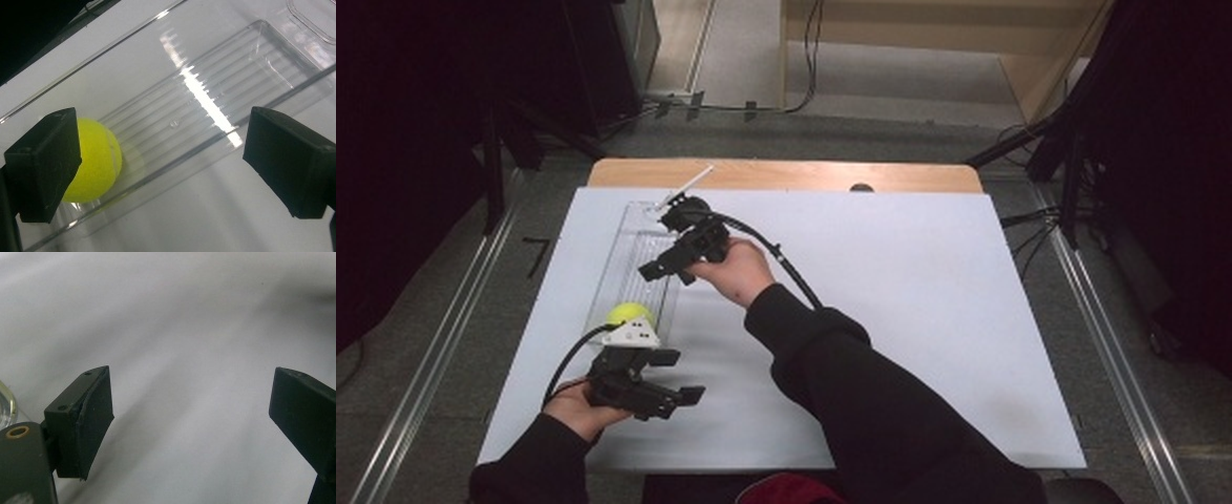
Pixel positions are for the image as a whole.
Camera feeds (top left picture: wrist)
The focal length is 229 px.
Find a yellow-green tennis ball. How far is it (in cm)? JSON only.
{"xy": [94, 160], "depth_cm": 16.1}
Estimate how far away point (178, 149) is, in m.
0.201
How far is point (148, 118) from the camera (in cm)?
21.9
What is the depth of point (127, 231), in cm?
19.3
